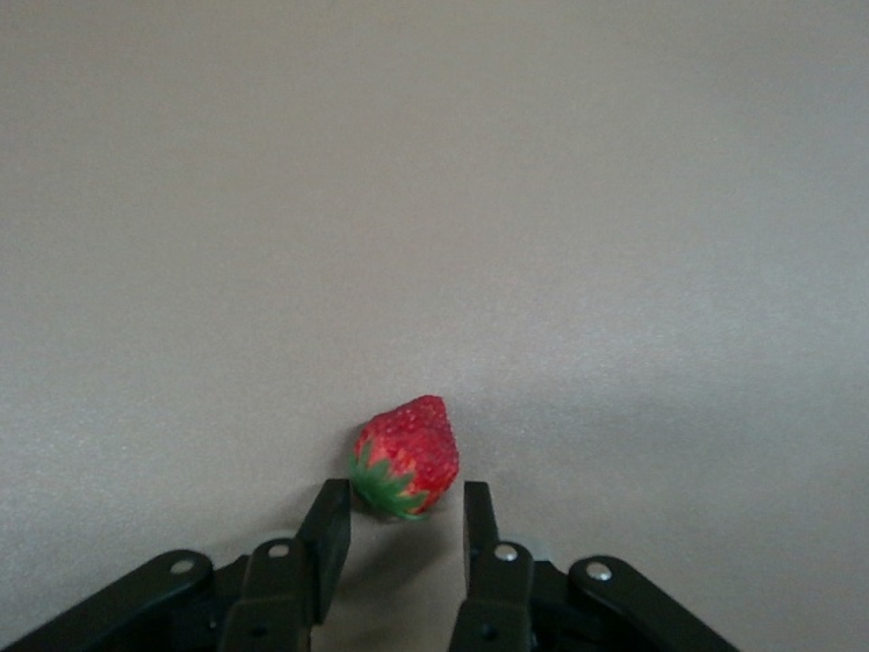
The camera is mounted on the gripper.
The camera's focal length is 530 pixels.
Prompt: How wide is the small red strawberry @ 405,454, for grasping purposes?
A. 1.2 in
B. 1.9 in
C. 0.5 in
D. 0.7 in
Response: A

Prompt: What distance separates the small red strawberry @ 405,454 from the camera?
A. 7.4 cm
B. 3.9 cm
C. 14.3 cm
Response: C

